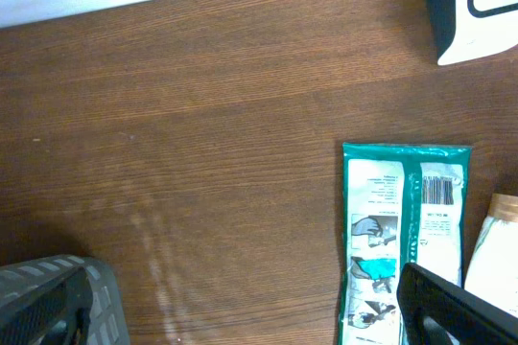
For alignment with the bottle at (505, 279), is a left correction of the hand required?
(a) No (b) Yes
a
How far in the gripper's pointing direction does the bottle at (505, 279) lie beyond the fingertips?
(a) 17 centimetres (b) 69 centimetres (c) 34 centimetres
a
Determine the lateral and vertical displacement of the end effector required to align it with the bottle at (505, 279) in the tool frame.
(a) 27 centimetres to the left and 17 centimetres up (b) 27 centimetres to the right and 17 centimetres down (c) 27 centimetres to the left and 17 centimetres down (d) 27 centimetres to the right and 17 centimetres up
b
